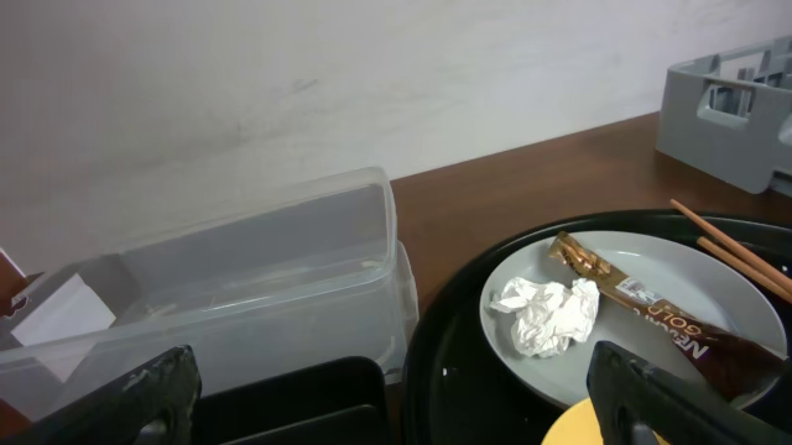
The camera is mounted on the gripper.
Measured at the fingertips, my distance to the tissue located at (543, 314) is 22.3 centimeters.
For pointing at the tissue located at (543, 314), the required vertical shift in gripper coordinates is down.
